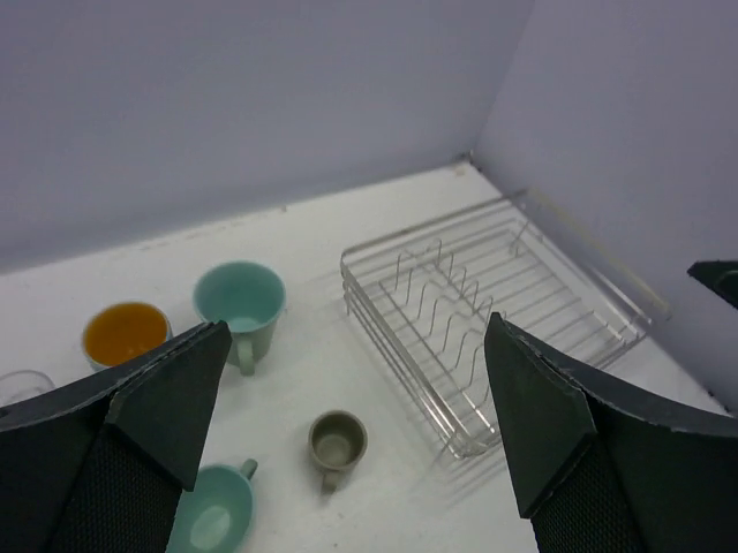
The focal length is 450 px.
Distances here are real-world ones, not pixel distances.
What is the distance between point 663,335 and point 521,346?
2.761ft

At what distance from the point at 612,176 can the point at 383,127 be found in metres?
0.425

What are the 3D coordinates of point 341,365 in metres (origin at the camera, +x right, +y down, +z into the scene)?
(-0.048, 0.119, 0.625)

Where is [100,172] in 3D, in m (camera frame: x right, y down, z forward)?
(-0.376, -0.147, 0.608)

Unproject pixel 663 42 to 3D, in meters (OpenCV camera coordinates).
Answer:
(0.438, -0.363, 0.677)

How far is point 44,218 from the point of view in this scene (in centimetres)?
61.2

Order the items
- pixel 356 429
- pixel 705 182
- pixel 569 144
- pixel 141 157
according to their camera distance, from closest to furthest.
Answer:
pixel 356 429, pixel 141 157, pixel 705 182, pixel 569 144

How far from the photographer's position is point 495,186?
41.04 inches

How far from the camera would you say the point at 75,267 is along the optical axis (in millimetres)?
644

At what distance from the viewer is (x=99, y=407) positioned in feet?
0.284

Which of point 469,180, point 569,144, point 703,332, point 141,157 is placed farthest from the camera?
point 469,180

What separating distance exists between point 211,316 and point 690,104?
0.752 m

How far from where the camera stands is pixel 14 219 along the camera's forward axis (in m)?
0.593

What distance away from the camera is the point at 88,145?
574 millimetres

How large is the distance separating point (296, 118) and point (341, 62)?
109 millimetres

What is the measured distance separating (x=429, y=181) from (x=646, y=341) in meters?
0.505

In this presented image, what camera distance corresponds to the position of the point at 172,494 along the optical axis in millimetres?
117

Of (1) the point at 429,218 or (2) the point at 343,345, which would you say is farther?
(1) the point at 429,218

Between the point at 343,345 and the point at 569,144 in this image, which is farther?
the point at 569,144

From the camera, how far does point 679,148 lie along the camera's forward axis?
0.700 m

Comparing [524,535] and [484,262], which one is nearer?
[524,535]

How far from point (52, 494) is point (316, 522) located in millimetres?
480

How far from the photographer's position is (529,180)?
3.142 feet
